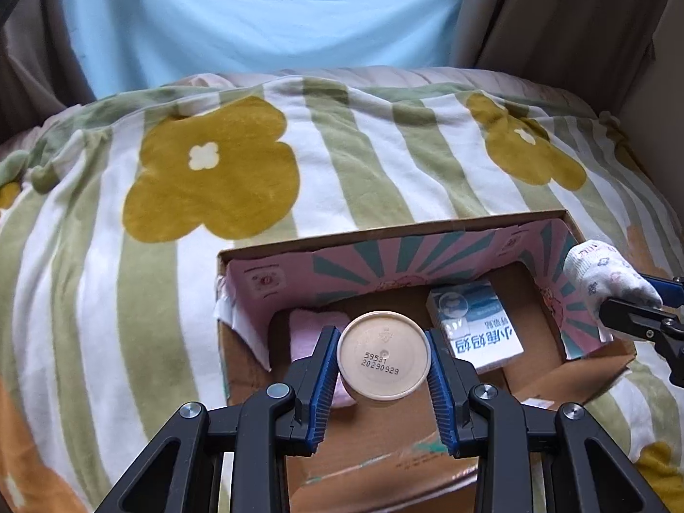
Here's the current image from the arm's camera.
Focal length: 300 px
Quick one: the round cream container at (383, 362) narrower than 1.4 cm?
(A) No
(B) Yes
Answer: A
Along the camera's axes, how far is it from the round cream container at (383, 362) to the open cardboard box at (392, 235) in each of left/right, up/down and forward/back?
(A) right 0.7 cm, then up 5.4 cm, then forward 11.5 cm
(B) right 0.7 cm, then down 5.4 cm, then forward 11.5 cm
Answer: A
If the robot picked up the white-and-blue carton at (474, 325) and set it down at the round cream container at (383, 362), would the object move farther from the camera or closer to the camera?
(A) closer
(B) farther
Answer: A
